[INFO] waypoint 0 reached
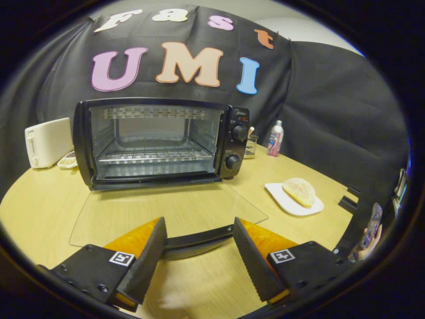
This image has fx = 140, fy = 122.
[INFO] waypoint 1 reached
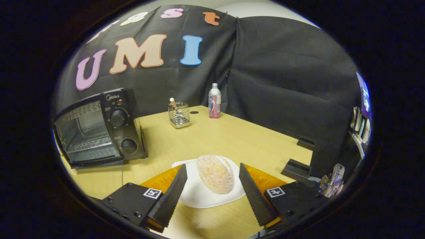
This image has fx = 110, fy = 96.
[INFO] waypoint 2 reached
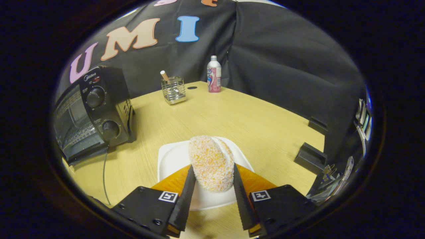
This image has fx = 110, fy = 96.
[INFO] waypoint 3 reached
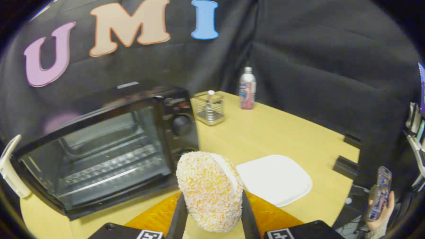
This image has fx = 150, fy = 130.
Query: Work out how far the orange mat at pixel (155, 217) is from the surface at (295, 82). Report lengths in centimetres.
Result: 99.1 centimetres
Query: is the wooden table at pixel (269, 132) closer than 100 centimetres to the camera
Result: yes
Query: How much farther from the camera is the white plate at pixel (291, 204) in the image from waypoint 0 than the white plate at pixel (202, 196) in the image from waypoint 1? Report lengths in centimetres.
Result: 13.0 centimetres
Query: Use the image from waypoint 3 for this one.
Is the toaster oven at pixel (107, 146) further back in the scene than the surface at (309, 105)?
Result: no
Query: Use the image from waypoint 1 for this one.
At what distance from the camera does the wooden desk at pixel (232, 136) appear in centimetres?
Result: 36.8 centimetres
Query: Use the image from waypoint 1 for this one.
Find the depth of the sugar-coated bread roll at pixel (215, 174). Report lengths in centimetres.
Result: 17.1 centimetres
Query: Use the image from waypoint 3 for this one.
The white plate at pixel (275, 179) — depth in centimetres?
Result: 27.1 centimetres
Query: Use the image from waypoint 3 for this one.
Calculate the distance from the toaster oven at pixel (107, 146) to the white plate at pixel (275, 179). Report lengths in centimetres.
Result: 38.7 centimetres
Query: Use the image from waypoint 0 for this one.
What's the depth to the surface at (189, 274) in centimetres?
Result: 11.3 centimetres
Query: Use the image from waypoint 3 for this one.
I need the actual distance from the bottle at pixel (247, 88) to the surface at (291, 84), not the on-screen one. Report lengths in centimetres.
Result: 45.5 centimetres
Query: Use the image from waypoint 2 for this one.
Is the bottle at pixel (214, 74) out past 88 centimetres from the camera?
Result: no
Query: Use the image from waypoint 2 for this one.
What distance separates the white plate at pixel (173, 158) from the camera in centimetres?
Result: 16.1 centimetres
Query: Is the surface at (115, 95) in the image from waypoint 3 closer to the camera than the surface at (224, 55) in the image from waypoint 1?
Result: yes
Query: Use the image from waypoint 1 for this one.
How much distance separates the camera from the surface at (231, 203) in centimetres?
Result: 13.3 centimetres
